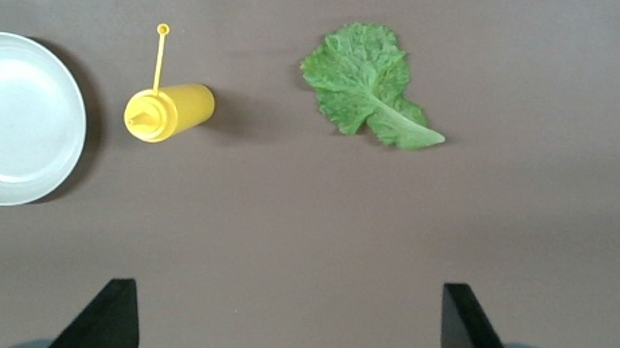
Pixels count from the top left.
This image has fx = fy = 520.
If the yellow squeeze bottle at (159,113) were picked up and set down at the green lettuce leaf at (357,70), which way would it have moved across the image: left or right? right
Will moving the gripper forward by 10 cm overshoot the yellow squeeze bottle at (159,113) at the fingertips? no
